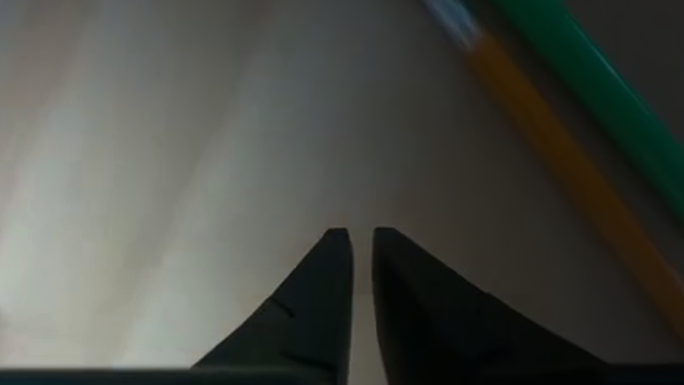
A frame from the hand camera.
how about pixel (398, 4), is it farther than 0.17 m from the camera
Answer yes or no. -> no
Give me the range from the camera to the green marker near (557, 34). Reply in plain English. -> Looks like 0.117 m.
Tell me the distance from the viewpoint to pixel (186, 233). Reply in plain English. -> Its depth is about 0.139 m.
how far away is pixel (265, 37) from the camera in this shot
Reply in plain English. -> 0.127 m or so.
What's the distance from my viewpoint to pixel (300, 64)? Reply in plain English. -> Maybe 0.127 m.
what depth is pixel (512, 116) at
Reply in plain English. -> It's 0.121 m away.
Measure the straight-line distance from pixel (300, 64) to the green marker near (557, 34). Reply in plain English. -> Roughly 0.057 m.
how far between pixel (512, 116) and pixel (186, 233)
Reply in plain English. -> About 0.084 m apart.
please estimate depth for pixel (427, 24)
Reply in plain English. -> Roughly 0.122 m from the viewpoint.
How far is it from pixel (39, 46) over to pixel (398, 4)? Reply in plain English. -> My estimate is 0.092 m.
